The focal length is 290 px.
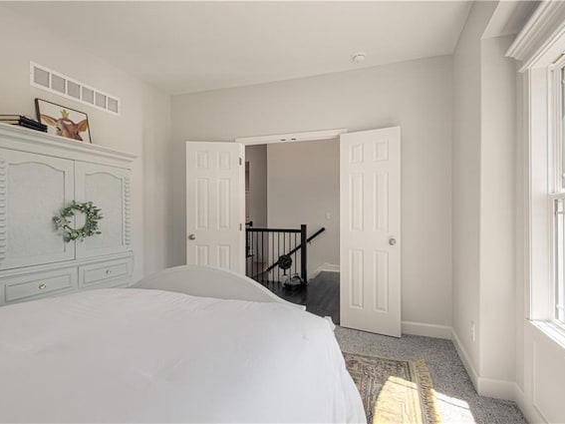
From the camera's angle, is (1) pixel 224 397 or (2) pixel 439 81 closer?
(1) pixel 224 397

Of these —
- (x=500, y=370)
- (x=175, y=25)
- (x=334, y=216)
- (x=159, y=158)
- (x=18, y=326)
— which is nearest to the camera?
(x=18, y=326)

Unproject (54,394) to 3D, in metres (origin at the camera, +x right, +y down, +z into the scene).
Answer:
(-0.52, 0.41, 0.67)

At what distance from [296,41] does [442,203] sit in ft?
6.75

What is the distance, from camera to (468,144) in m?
2.25

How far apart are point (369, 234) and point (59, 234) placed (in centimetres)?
268

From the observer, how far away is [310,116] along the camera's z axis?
334 centimetres

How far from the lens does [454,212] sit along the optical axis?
2.71m

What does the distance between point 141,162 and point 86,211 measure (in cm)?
129

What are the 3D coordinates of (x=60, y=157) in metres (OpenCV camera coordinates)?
(-1.66, -0.41, 2.22)

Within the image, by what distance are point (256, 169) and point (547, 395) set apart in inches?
261

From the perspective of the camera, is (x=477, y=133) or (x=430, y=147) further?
(x=430, y=147)

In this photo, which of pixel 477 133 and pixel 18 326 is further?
pixel 477 133

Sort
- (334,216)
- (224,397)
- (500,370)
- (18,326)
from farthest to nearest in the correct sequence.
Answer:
(334,216) > (500,370) > (18,326) > (224,397)

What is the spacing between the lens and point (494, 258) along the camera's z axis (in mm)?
1899

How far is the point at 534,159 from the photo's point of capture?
168 centimetres

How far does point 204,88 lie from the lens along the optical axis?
3.71m

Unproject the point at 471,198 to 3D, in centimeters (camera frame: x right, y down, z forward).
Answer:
(140, -10, 216)

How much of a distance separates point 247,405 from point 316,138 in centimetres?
299

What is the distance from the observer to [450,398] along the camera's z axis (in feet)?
6.12

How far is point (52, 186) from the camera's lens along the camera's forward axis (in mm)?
2164

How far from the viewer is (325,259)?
613 centimetres

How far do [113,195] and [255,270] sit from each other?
372 centimetres
